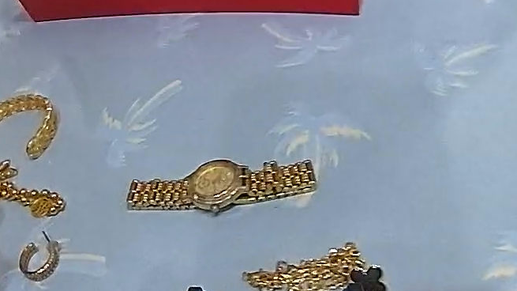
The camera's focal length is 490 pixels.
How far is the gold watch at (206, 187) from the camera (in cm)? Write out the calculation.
Real size ~ 7.6 cm
Edges: (127, 205), (311, 165)
Size in the image = sqrt((311 - 127)**2 + (205 - 165)**2) = 188 px
Distance = focal length * real size / size in the image = 490 * 7.6 / 188 = 19.8 cm
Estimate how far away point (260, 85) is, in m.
0.234
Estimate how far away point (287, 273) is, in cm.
16.6
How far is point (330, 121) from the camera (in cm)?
21.2
